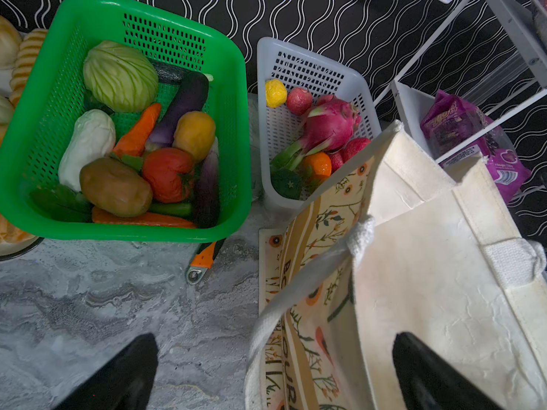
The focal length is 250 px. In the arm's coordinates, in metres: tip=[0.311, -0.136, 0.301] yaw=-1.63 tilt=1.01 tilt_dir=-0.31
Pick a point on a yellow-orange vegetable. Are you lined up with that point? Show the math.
Yellow-orange vegetable: pixel (194, 129)
Going straight down, the gripper lands at: (195, 351)
Gap right in the picture: about -0.050 m
Gap up in the picture: about 0.278 m
Picture right, in the arm's axes = (cos(yaw), sin(yaw)) = (cos(-1.63), sin(-1.63)) = (-0.059, -0.998)
Picture up, in the arm's axes = (-sin(yaw), cos(yaw)) = (0.998, -0.059)
Move = gap right * picture right + gap up * picture up = -0.050 * (-0.059, -0.998) + 0.278 * (0.998, -0.059) = (0.280, 0.033) m
Goal = tip + move = (0.311, -0.136) + (0.280, 0.033) = (0.591, -0.103) m
Distance to move = sqrt(0.280^2 + 0.033^2) = 0.282 m
Lined up (within 0.02 m)? 0.282 >= 0.02, so no
